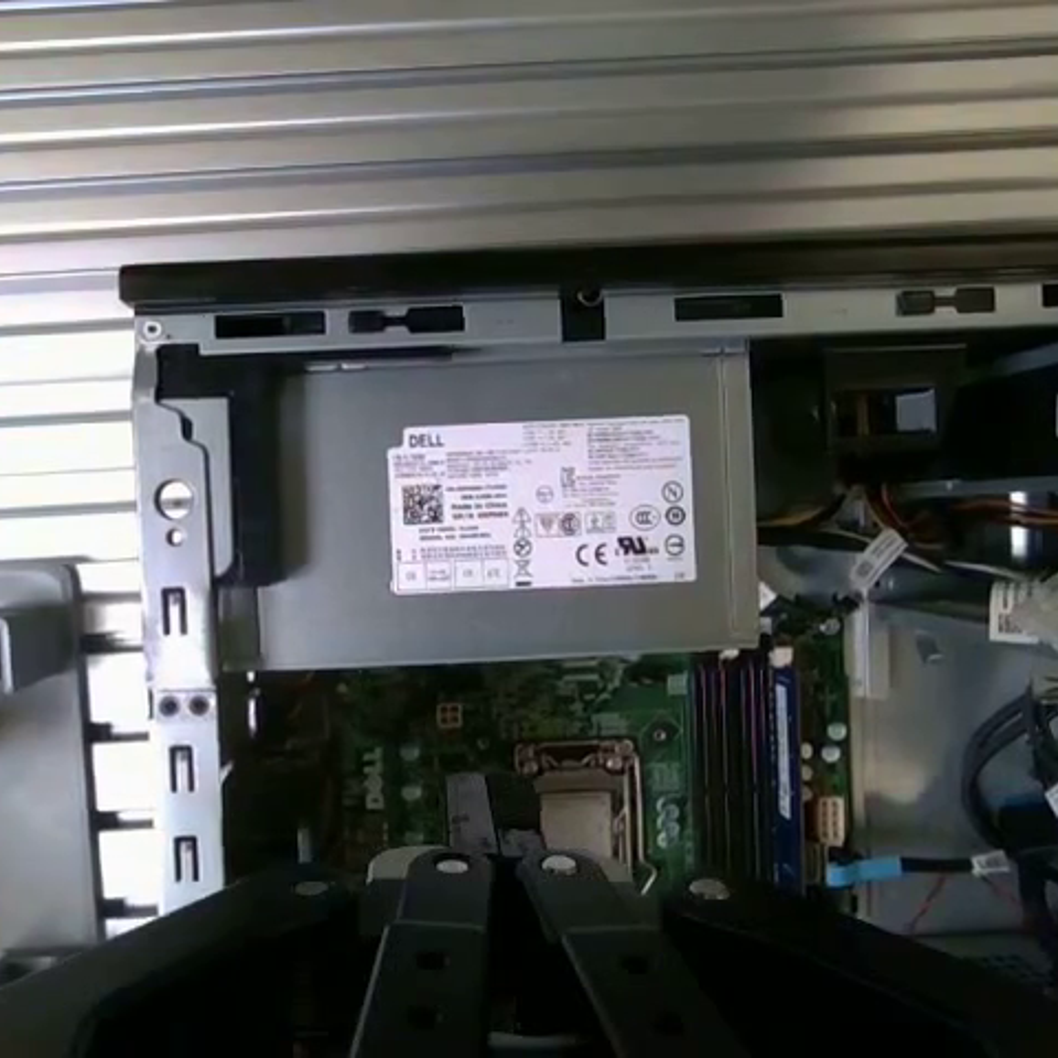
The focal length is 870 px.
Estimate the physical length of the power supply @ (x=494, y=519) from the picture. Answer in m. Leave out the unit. 0.120
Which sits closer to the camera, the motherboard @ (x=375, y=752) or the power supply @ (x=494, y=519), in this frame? power supply
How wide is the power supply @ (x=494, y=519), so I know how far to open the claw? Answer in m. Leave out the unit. 0.077
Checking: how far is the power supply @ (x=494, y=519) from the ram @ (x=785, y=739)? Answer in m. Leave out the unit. 0.195
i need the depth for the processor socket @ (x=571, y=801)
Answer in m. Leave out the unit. 0.365
